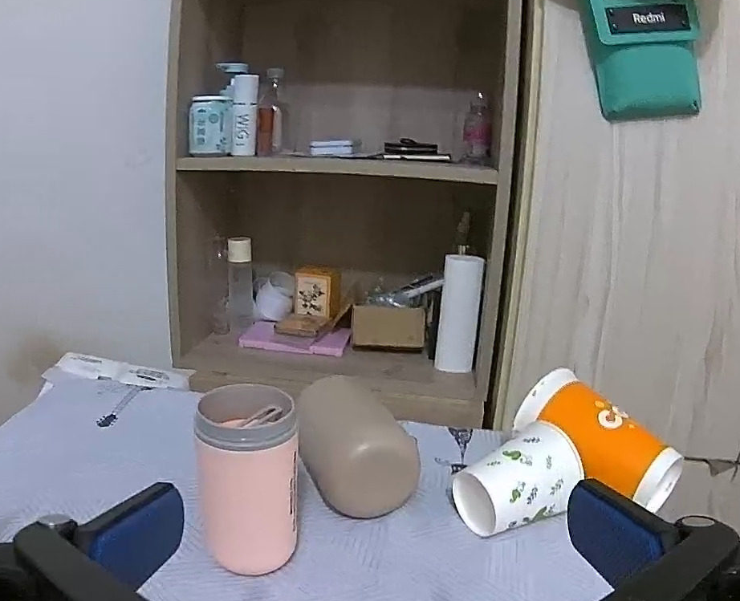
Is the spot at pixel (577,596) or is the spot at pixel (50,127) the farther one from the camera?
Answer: the spot at pixel (50,127)
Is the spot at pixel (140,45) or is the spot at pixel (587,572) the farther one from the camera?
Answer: the spot at pixel (140,45)
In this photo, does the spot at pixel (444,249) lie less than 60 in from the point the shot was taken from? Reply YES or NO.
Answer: YES
